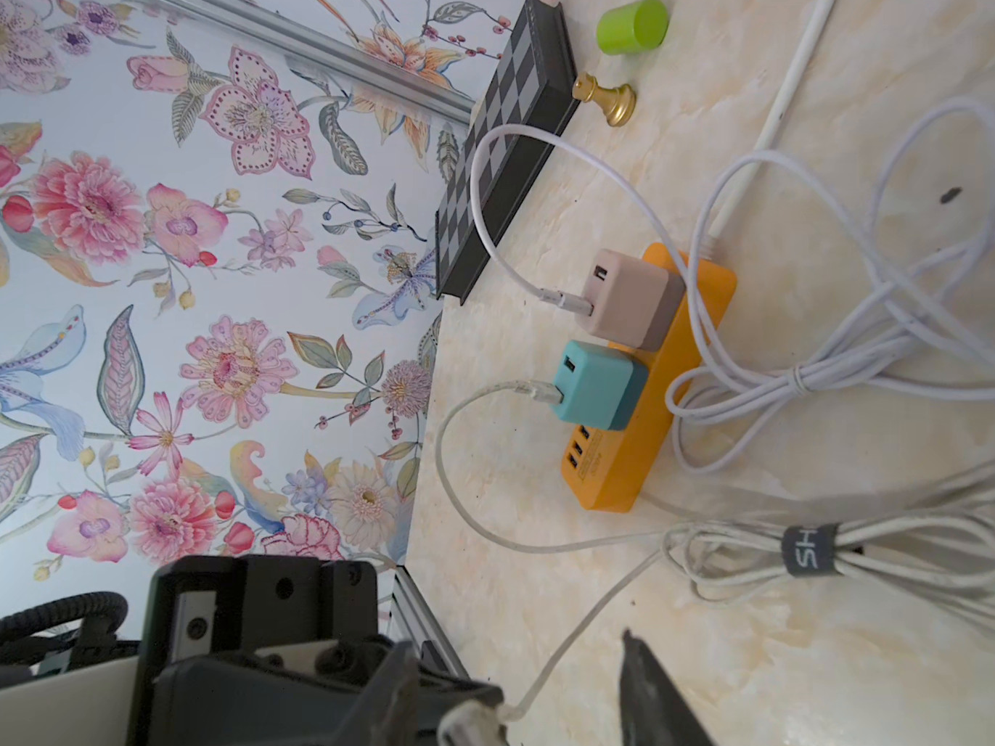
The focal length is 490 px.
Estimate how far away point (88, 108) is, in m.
0.635
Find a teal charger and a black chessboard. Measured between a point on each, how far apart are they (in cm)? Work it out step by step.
Teal charger: pixel (599, 379), depth: about 26.5 cm
Black chessboard: pixel (531, 85), depth: about 47.1 cm
Offset in the image plane: about 27.3 cm
Depth offset = 47.1 - 26.5 = 20.6 cm
Straight-line distance = sqrt(offset in the image plane^2 + depth offset^2) = sqrt(27.3^2 + 20.6^2) = 34.2 cm
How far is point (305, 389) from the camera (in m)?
0.766
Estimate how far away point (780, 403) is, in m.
0.222
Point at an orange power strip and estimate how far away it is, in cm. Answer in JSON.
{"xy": [609, 461], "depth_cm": 29.9}
